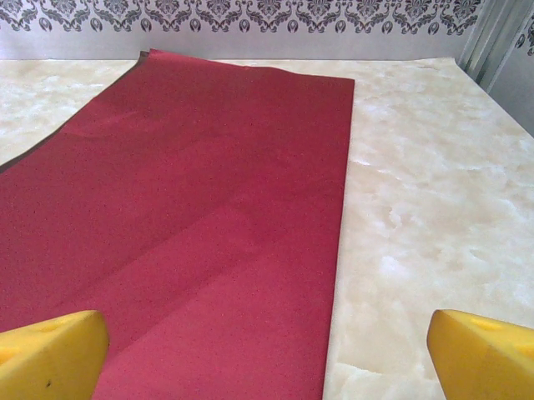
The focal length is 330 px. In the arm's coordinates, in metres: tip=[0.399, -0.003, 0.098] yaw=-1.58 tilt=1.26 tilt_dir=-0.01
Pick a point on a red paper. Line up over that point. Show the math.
Red paper: pixel (177, 212)
Going straight down, the gripper lands: below the image
Error right in the image ≈ -0.066 m
Error up in the image ≈ 0.126 m
Image right, in the arm's axes = (cos(yaw), sin(yaw)) = (cos(-1.58), sin(-1.58)) = (-0.009, -1.000)
Image up, in the arm's axes = (-sin(yaw), cos(yaw)) = (1.000, -0.009)
Move = error right × image right + error up × image up = -0.066 × (-0.009, -1.000) + 0.126 × (1.000, -0.009) = (0.127, 0.065) m
Target = tip + move = (0.399, -0.003) + (0.127, 0.065) = (0.526, 0.062) m
Distance to move = √(0.127² + 0.065²) = 0.143 m
Already lined up (within 0.02 m)? 0.143 ≥ 0.02, so no
